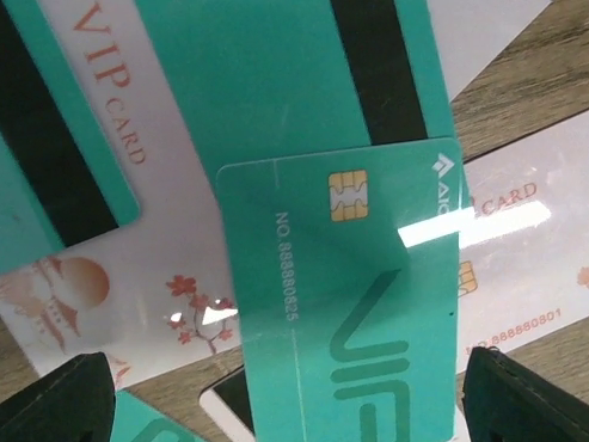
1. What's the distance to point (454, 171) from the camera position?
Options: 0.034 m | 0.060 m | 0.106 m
0.106 m
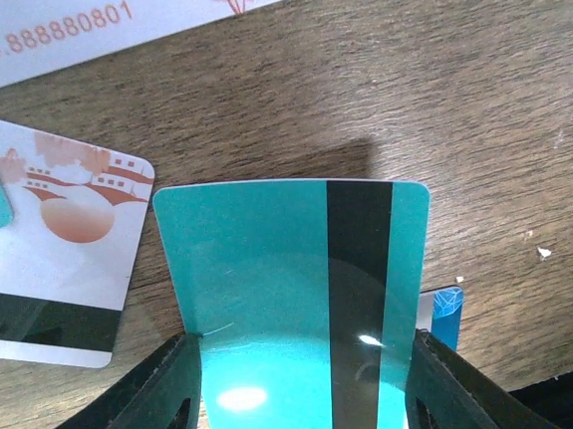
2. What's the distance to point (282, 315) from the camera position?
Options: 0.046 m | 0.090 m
0.090 m
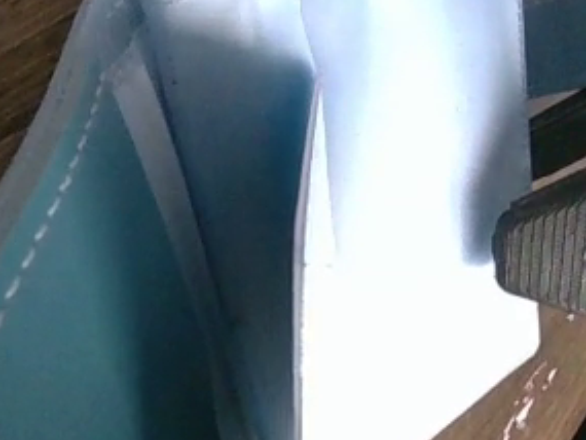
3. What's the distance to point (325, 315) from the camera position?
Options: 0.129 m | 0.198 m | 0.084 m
0.129 m
